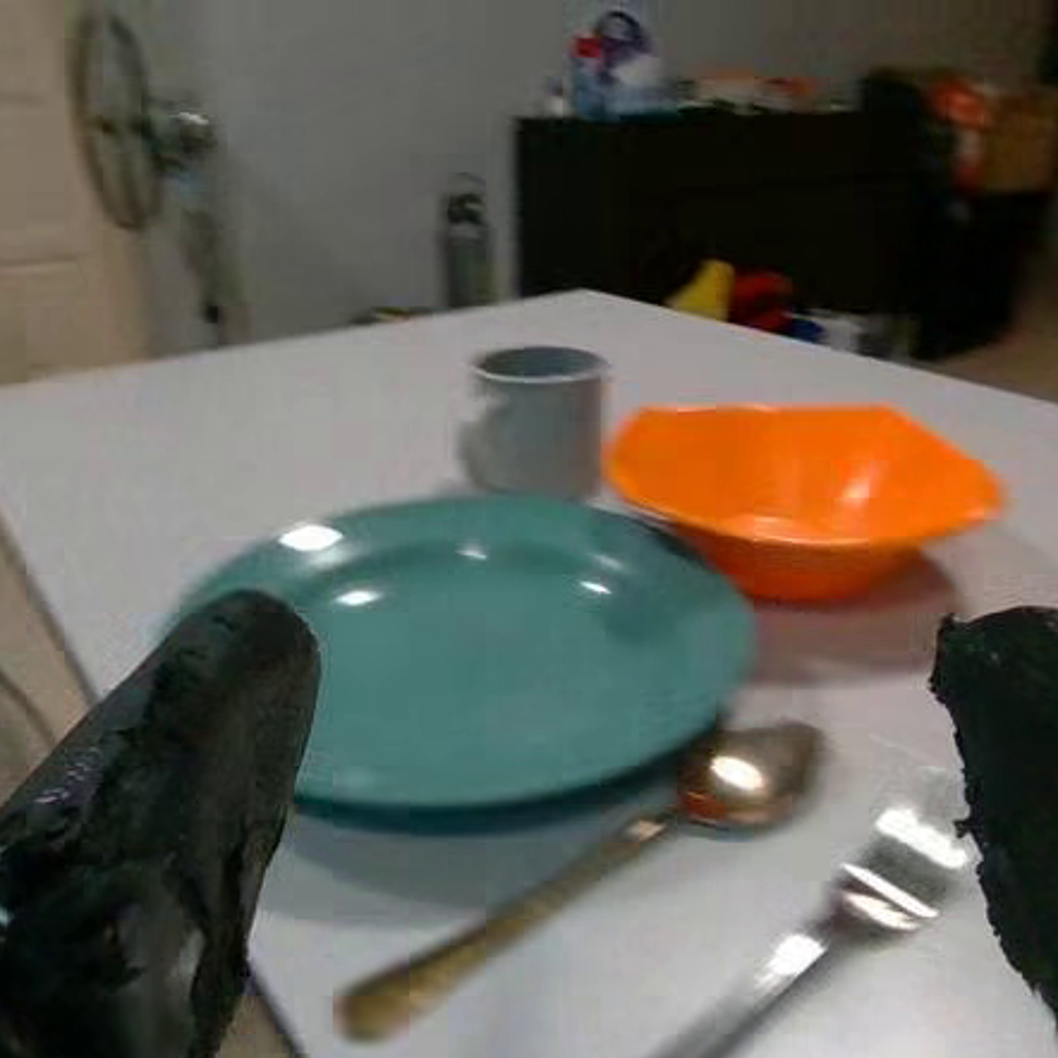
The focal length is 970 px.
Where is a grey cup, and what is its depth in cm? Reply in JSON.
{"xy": [534, 415], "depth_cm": 52.1}
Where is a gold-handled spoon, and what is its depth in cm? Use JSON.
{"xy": [585, 874], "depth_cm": 30.5}
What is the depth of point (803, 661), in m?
0.412
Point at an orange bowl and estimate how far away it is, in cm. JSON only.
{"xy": [803, 491], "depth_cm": 51.9}
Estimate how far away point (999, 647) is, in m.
0.089
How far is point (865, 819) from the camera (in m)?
0.324
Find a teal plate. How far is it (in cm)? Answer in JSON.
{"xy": [479, 642], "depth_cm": 42.2}
